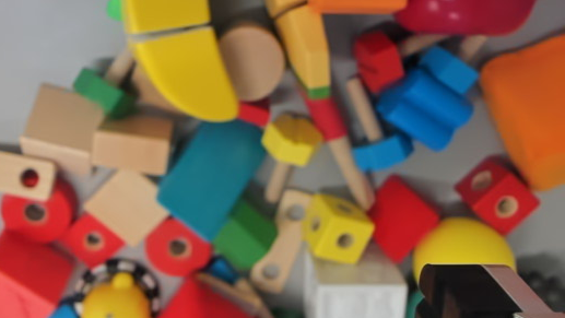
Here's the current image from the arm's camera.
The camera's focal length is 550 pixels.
Would making a life-size cutout of the green block near (245, 238) as large as the white cube near (354, 302) really is require scaling it down? no
If both were moved onto an empty tray, which would take up more of its surface, the white cube near (354, 302) or the green block near (245, 238)? the white cube
If this photo were flipped horizontally, which side of the white cube near (354, 302) would the red holed square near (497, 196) appear on, right or left? left
Picture this frame reflected across its vertical center line. On which side of the white cube near (354, 302), left or right, does the red holed square land? left
